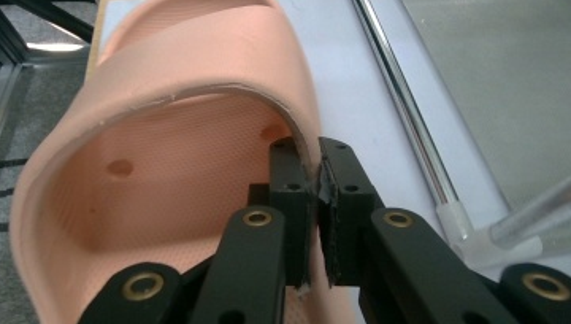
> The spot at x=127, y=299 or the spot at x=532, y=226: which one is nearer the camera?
The spot at x=127, y=299
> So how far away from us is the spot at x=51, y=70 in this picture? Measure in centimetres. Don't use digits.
One hundred seven centimetres
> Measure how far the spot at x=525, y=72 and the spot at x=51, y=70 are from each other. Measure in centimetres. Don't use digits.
One hundred twenty-five centimetres
